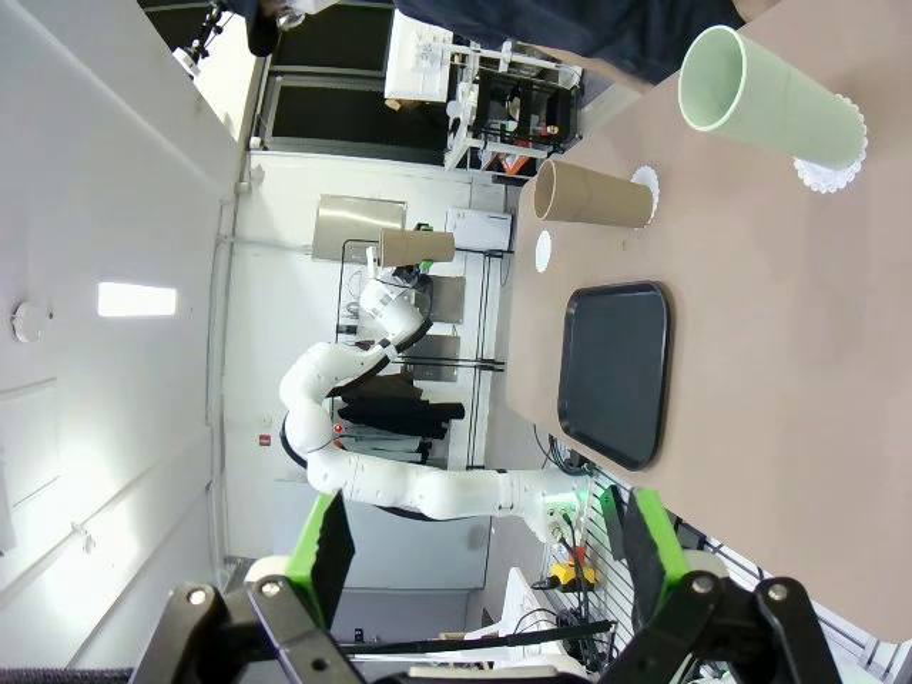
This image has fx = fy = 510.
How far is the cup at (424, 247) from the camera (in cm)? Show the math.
Physical span ~ 16.6 cm
Edge pixels: (379, 247), (453, 247)
Span in pixels = 453 - 379 = 74 px
Depth = focal length * physical span / span in pixels = 510 * 16.6 / 74 = 114.4 cm
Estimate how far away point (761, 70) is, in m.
0.27
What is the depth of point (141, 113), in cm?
233.8
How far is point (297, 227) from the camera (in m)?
4.51
